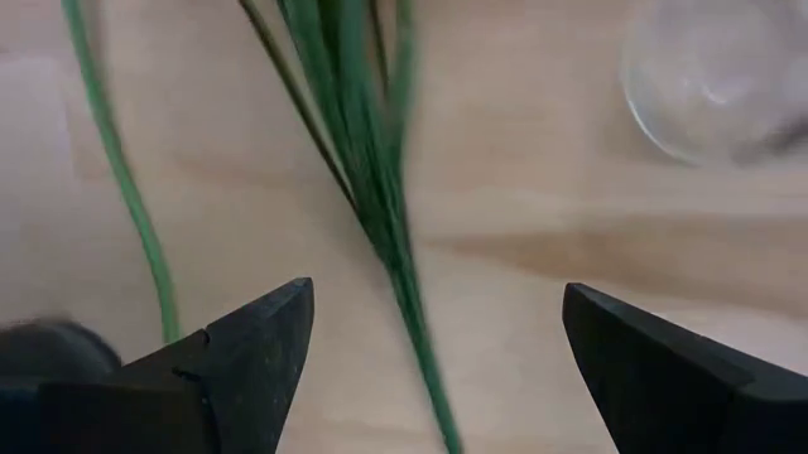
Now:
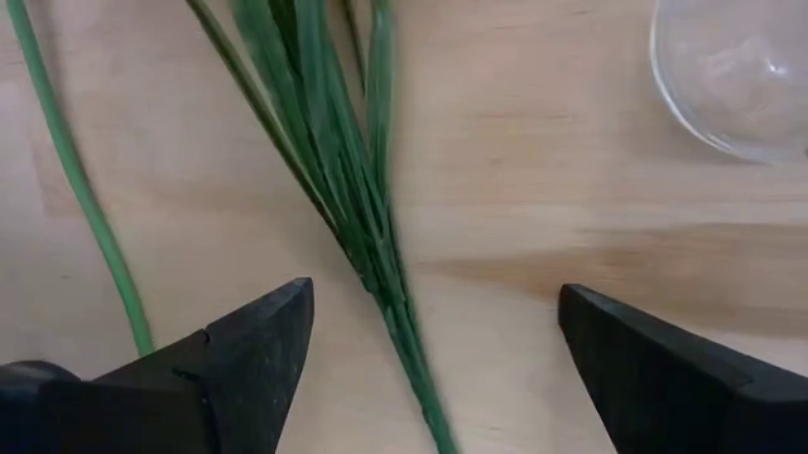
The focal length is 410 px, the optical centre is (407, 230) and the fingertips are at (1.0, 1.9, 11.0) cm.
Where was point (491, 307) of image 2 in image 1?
[486, 278]
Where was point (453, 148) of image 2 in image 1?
[459, 141]
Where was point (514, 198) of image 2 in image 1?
[507, 187]
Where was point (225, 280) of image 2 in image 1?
[246, 245]
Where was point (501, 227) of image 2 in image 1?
[497, 211]
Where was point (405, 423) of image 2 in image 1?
[405, 382]
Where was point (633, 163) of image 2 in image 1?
[603, 161]
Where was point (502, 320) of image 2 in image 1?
[496, 290]
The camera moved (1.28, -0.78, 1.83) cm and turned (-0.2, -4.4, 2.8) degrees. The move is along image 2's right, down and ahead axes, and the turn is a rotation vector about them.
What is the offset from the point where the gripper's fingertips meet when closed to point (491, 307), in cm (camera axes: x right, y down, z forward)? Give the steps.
In image 1: (486, 278)
Lens distortion: small
Corrected for the turn = (486, 278) rotated by (0.2, 4.4, -2.8) degrees = (521, 273)
Disparity in y = 273 − 307 = -34 px
Pixels from centre = 273 − 230 = 43 px
Depth = (focal length × move down − pixels from centre × move ahead) ÷ disparity = (410 × (-0.78) − 43 × 1.83) ÷ (-34) = (-319.8 − 78.69) ÷ (-34) = -398.49 ÷ (-34) = 11.7 cm
Right of the camera = (x − centre x) × depth ÷ focal length = (491 − 407) × 11.7 ÷ 410 = 2.4 cm
Down from the camera = (y − centre y) × depth ÷ focal length = (307 − 230) × 11.7 ÷ 410 = 2.2 cm
From the fingertips = (right, down, depth) − fingertips = (2.4, 2.2, 11.7) − (1.0, 1.9, 11.0) = (1.4, 0.3, 0.7) cm
Is that point where the fingertips would close? maybe
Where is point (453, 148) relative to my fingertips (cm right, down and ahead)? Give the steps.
In image 1: (459, 141)
Lens distortion: small
Corrected for the turn = (459, 141) rotated by (0.2, 4.4, -2.8) degrees = (487, 135)
Disparity in x = 487 − 453 = 34 px
Pixels from centre = 487 − 407 = 80 px
Depth = (focal length × move right − pixels from centre × move ahead) ÷ disparity = (410 × 1.28 − 80 × 1.83) ÷ 34 = (524.8 − 146.4) ÷ 34 = 378.4 ÷ 34 = 11.1 cm
Right of the camera = (x − centre x) × depth ÷ focal length = (453 − 407) × 11.1 ÷ 410 = 1.2 cm
Down from the camera = (y − centre y) × depth ÷ focal length = (148 − 230) × 11.1 ÷ 410 = -2.2 cm
From the fingertips = (right, down, depth) − fingertips = (1.2, -2.2, 11.1) − (1.0, 1.9, 11.0) = (0.2, -4.1, 0.1) cm
Is that point where the fingertips would close? no
